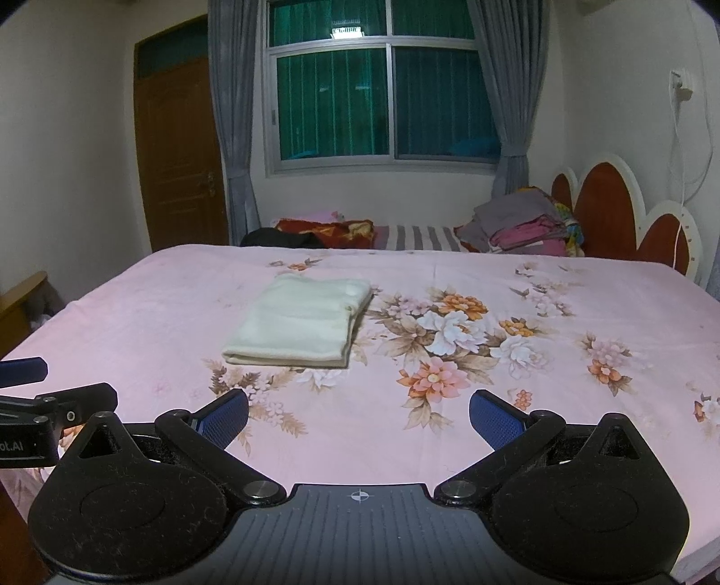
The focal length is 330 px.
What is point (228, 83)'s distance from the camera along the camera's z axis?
1724 millimetres

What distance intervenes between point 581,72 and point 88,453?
2409mm

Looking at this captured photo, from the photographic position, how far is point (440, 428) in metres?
0.355

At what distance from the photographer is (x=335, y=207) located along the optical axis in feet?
7.354

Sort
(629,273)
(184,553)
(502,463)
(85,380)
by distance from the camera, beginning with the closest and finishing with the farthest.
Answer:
1. (184,553)
2. (502,463)
3. (85,380)
4. (629,273)

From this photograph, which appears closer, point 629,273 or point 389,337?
point 389,337

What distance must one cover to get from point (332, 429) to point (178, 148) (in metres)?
2.582

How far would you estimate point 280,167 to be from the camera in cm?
217.1

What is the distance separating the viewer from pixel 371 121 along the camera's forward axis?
6.597 feet

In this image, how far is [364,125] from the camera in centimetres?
203.1

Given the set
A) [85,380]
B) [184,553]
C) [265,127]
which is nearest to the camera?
[184,553]

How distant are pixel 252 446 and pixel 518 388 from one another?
1.112 ft

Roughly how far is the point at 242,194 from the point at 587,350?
2.213 m

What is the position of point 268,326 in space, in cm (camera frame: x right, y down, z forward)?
(-14.3, 2.3, 50.6)

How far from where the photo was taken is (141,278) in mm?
757

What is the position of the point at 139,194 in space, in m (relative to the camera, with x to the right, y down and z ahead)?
(-1.861, -0.982, 2.249)

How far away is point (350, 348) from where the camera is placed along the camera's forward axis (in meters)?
0.501

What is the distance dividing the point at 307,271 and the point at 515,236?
1.234 meters

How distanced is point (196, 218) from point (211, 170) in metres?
0.397

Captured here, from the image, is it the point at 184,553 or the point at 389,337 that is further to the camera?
the point at 389,337

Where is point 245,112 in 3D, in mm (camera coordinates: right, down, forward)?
(-785, -1344, 1884)

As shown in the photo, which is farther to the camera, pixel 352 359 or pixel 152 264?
pixel 152 264

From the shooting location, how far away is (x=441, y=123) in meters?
1.964
